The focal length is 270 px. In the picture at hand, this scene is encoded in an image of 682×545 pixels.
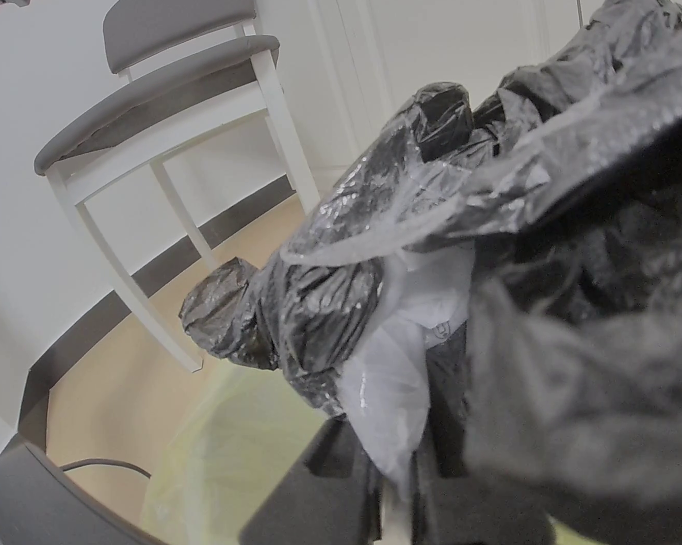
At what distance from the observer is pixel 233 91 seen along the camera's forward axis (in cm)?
27.7

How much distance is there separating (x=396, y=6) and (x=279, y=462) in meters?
0.694

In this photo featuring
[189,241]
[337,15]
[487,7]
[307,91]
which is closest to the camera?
[487,7]

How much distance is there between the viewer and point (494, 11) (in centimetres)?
22.2

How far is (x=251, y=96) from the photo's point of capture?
0.288 m

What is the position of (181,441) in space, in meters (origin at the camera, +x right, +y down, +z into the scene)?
(-0.264, 0.275, 0.378)

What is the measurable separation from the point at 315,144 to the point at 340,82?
0.655ft

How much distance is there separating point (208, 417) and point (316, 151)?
2.092 ft

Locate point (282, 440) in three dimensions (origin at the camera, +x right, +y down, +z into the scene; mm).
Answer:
(-84, 226, 338)

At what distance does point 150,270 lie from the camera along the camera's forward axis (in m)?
0.802

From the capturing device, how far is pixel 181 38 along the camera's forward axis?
44.5 cm

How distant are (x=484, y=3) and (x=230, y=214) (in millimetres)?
949

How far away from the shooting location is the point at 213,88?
0.266 meters

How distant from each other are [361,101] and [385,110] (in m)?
0.059

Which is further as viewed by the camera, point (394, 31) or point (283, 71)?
point (283, 71)

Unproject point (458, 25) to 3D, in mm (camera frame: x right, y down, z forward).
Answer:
(161, -363, 268)

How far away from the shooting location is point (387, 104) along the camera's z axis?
17.66 inches

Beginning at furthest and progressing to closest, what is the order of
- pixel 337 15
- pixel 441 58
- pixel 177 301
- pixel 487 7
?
pixel 177 301
pixel 337 15
pixel 441 58
pixel 487 7

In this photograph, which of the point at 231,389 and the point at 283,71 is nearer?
the point at 231,389

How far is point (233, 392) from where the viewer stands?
1.410 feet

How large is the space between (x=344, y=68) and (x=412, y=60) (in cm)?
16.0

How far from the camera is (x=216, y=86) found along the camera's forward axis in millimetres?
265

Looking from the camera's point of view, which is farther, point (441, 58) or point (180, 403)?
point (180, 403)
